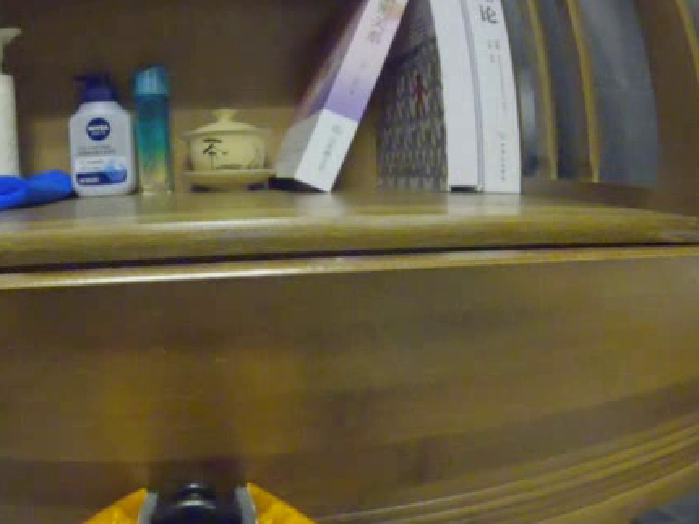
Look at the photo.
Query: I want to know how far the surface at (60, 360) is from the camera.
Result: About 12.6 centimeters.
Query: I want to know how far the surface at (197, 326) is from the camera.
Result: About 13.6 centimeters.
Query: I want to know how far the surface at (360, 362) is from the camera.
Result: About 15.0 centimeters.
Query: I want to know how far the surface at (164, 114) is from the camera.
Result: About 46.0 centimeters.
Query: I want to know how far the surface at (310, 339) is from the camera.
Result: About 14.5 centimeters.
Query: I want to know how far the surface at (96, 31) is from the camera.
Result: About 44.2 centimeters.
